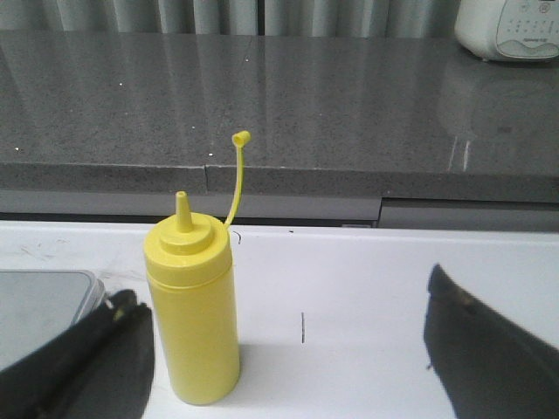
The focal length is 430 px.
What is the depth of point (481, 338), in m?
0.084
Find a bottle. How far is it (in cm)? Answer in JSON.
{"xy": [187, 248], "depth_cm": 28.8}
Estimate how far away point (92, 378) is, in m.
0.075
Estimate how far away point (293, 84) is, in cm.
75.8
